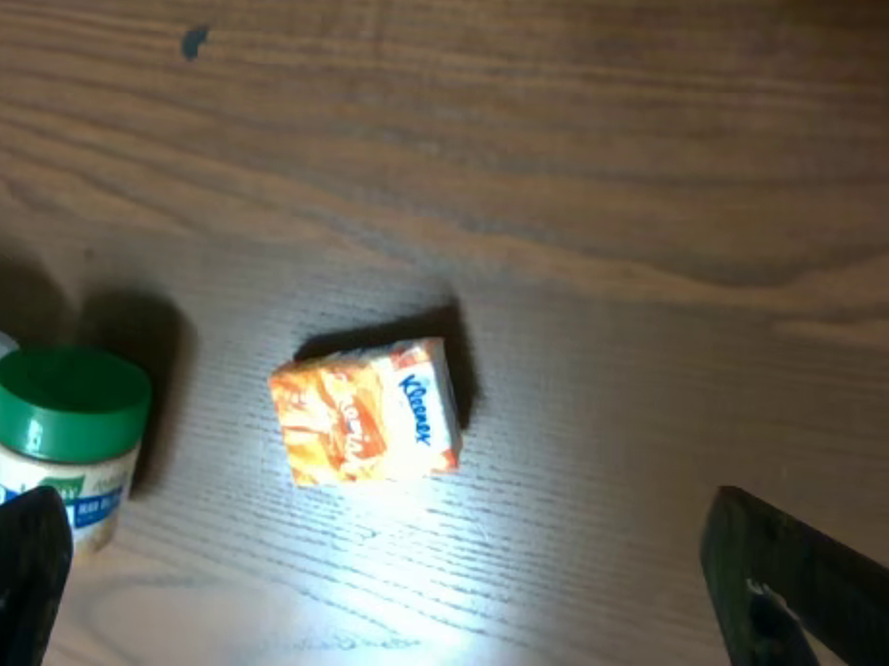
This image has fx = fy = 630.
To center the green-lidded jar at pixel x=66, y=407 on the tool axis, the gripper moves 128 mm to the left and 70 mm down.
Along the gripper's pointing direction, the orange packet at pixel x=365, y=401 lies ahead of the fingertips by 143 mm.
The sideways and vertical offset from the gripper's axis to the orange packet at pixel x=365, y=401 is 6 mm to the left and 65 mm down.
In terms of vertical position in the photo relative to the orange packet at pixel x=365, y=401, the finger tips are further down.
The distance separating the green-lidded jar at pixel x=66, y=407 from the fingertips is 205 mm.
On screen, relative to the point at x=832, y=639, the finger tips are higher.
